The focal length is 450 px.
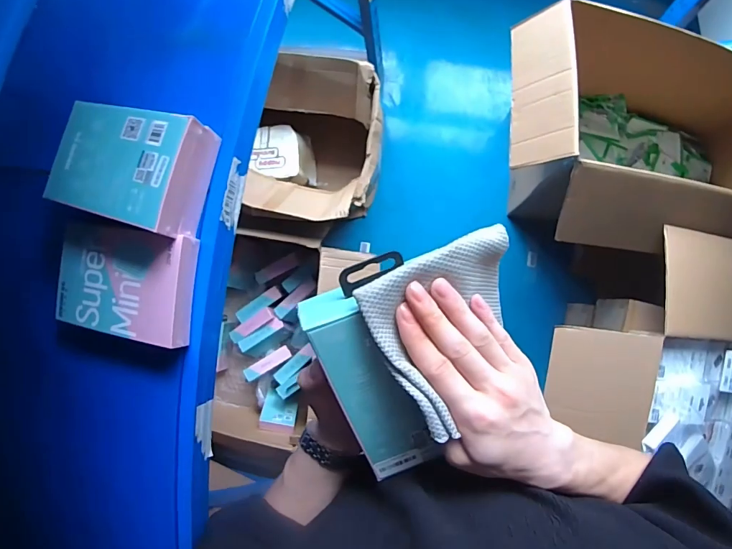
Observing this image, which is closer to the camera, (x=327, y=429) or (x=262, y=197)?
(x=327, y=429)

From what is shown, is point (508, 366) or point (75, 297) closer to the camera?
point (508, 366)

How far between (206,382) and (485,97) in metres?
1.410

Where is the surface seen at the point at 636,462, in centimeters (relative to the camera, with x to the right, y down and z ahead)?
(26.2, 19.2, 35.4)

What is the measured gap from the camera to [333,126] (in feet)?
4.572

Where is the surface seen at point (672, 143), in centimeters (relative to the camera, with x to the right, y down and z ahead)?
(106.7, -44.6, 124.1)

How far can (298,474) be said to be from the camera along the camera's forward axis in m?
0.400

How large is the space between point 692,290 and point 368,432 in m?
0.876

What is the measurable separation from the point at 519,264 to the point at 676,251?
66.2 centimetres

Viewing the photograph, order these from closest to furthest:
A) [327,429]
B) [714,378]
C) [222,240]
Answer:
1. [327,429]
2. [222,240]
3. [714,378]

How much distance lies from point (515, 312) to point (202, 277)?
1.276 m

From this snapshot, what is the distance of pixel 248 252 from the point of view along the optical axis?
144.8 cm

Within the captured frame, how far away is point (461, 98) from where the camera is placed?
1.485 metres

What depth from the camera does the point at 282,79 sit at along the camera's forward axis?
1214 millimetres

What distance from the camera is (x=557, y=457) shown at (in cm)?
30.6

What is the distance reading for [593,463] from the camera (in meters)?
0.324

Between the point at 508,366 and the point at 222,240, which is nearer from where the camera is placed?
the point at 508,366

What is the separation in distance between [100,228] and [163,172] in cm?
11.7

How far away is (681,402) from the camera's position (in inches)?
31.06

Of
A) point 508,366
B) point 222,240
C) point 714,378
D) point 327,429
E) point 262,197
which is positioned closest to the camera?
point 508,366

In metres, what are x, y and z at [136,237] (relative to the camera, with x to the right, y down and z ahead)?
(-0.235, -0.035, 0.413)

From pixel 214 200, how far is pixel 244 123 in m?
0.096

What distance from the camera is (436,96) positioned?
4.922 ft
